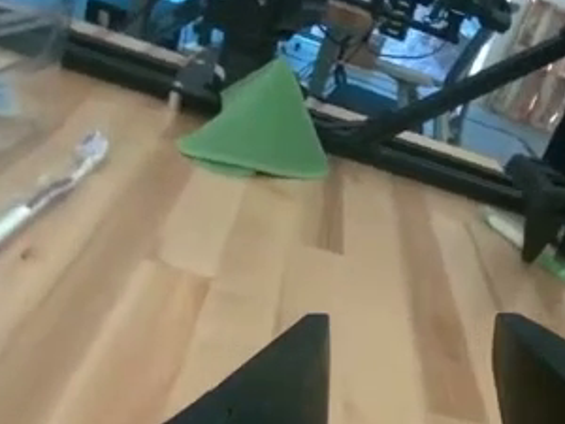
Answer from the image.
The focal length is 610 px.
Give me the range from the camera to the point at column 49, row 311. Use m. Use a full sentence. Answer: The estimated depth of the point at column 49, row 311 from the camera is 0.329m.
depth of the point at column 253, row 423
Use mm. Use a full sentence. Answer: The camera is separated from the point at column 253, row 423 by 65mm.
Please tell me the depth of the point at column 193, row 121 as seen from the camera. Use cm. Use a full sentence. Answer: From where the picture was taken, the point at column 193, row 121 is about 62.8cm away.
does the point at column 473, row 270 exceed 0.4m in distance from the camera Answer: Yep
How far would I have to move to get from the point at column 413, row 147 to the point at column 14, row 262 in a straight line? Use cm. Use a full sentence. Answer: Taking depth into account, the point at column 413, row 147 and the point at column 14, row 262 are 46.6cm apart.
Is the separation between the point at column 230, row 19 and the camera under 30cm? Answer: Nope
